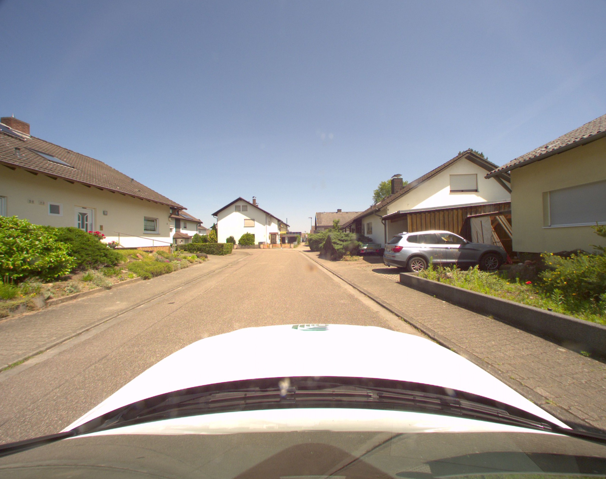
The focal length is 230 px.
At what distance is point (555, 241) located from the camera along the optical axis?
7444mm

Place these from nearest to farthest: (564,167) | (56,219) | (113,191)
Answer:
(564,167), (56,219), (113,191)

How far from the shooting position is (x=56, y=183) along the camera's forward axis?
9908 mm

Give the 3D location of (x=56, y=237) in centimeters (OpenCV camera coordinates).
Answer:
(-787, -3, 711)

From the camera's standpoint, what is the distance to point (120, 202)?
43.2 feet

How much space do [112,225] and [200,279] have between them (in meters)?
7.46

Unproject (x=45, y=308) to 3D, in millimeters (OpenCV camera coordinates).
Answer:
(-6124, 1635, 5313)

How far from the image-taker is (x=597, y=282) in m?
3.93

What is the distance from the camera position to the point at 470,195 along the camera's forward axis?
603 inches

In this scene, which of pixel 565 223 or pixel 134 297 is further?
pixel 565 223

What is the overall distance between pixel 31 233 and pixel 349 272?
1066cm

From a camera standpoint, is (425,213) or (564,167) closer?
(564,167)

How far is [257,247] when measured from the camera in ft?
130

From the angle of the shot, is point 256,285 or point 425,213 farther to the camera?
point 425,213

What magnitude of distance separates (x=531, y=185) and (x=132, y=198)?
1985cm

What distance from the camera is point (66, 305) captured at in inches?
222

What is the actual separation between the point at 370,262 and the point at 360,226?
11.7 m

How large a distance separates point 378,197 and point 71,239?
7042 cm

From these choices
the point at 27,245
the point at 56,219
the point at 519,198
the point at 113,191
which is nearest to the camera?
the point at 27,245

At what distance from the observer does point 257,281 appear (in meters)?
8.44

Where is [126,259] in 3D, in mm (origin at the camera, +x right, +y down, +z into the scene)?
(-8146, 934, 10225)

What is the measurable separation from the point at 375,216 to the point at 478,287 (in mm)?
13384

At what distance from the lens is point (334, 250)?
1630 centimetres
